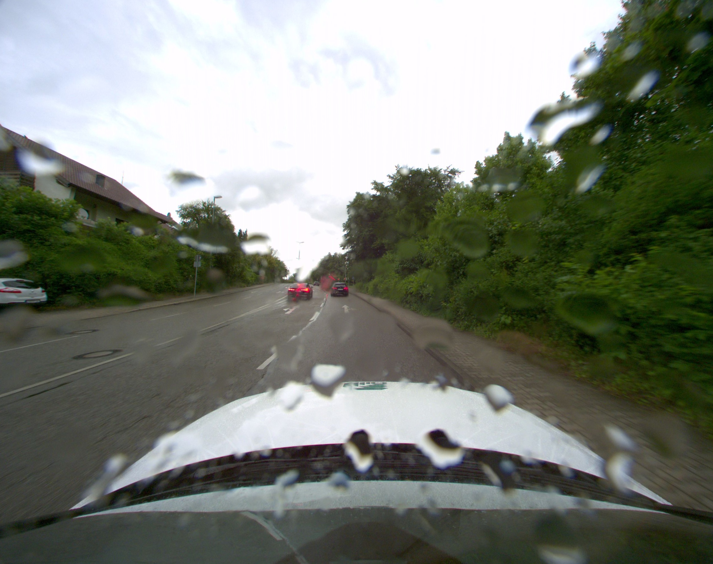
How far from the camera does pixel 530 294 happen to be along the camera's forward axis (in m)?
5.57

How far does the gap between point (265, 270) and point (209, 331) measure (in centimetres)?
7024

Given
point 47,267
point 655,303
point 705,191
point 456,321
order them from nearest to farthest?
point 655,303 → point 705,191 → point 456,321 → point 47,267

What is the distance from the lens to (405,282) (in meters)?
15.2

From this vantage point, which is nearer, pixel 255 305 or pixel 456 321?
pixel 456 321

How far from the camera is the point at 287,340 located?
7.10 m

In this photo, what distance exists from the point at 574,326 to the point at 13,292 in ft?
63.8

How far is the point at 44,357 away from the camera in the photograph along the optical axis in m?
5.71

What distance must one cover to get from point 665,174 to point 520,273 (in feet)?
8.94

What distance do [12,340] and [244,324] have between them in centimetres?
588

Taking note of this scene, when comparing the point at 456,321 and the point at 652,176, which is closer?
the point at 652,176

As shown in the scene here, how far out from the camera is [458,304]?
8.60m

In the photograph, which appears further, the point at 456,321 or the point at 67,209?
the point at 67,209

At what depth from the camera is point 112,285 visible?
14848 mm

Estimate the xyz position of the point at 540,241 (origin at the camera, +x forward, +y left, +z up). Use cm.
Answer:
(625, -420, 89)

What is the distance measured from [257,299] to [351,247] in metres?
23.6

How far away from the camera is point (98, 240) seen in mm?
17672

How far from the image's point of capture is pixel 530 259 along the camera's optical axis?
20.9 ft

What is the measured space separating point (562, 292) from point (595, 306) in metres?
0.76

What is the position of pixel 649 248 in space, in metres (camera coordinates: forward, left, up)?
(3.62, -3.91, 0.43)

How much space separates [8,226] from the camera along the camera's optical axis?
13344 millimetres

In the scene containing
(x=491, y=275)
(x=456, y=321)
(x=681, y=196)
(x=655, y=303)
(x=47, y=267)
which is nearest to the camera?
(x=655, y=303)

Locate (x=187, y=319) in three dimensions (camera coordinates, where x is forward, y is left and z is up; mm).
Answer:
(11258, 7341, -1614)
